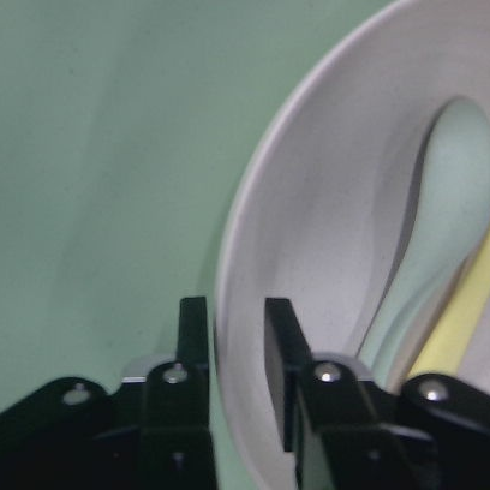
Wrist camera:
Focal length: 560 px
Counting only the direction the gripper points, the plate at x=321, y=216 is ahead of the jaw tips by thirty-four millimetres.
Relative to where the gripper currently aims, the plate at x=321, y=216 lies twenty-eight millimetres to the right and twenty-seven millimetres up.
